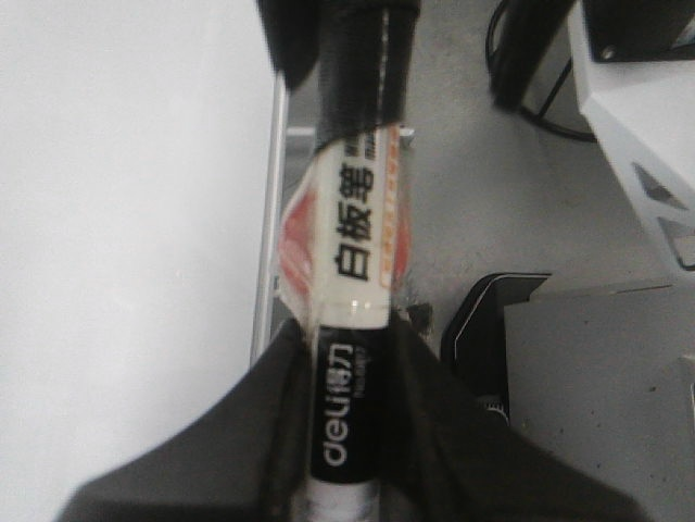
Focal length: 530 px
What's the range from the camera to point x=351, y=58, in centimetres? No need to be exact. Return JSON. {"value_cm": 10}
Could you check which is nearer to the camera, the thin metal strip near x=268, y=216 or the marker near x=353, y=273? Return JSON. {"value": "marker"}
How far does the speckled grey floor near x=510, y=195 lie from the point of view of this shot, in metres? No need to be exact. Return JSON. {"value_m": 1.18}
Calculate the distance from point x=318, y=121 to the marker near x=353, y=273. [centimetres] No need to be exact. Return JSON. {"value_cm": 3}
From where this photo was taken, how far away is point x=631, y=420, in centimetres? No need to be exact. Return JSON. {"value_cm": 55}
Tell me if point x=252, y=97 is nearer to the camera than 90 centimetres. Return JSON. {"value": true}
